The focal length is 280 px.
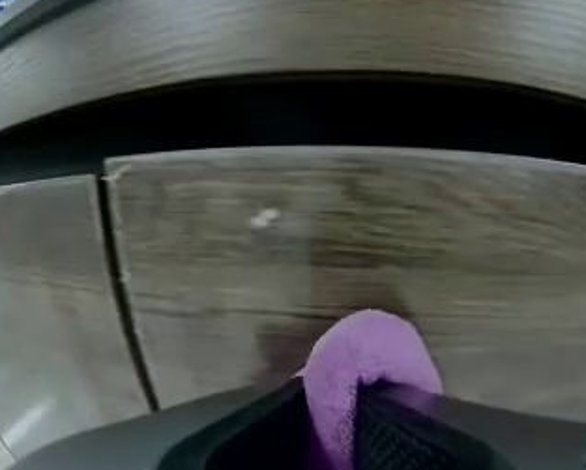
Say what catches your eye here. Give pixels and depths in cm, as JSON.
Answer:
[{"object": "wood-grain cabinet door", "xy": [461, 270], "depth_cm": 9.3}, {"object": "purple cloth", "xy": [358, 349], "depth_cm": 9.0}]

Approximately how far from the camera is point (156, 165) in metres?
0.104

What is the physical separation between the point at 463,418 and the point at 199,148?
0.123 meters

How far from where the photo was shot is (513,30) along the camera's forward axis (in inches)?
2.58

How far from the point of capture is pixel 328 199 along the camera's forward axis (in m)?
0.096

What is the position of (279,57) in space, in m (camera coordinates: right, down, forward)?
(-0.005, -0.057, 0.083)

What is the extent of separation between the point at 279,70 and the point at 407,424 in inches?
4.39

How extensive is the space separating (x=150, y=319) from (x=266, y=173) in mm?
88

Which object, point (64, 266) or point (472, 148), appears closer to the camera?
point (472, 148)

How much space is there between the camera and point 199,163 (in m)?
0.101

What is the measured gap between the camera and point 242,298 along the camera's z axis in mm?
112

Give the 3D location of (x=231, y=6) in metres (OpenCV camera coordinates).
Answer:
(-0.022, -0.077, 0.081)

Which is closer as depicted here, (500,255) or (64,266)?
(500,255)

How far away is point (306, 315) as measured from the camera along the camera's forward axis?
0.109 metres

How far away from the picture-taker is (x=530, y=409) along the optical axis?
101 millimetres

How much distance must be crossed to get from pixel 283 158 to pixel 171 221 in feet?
0.170

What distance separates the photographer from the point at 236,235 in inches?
4.15

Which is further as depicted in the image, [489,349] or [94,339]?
[94,339]
